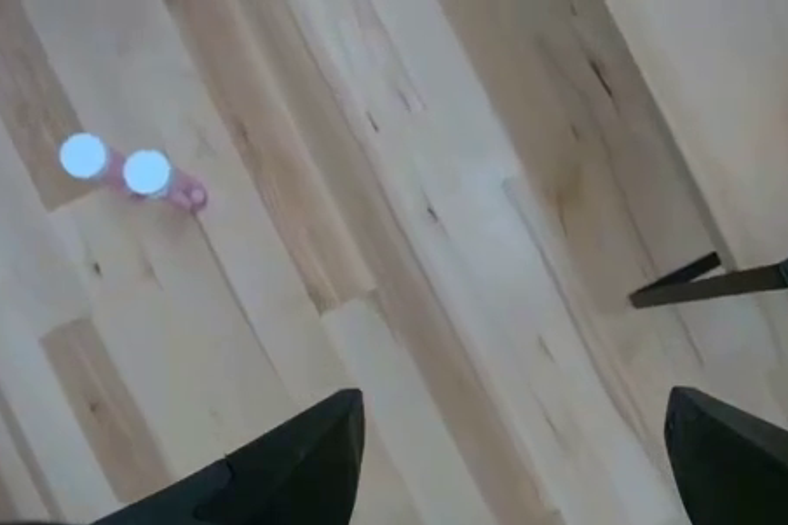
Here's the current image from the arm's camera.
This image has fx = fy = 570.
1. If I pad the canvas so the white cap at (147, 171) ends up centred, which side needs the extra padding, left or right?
left
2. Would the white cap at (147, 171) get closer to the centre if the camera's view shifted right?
no
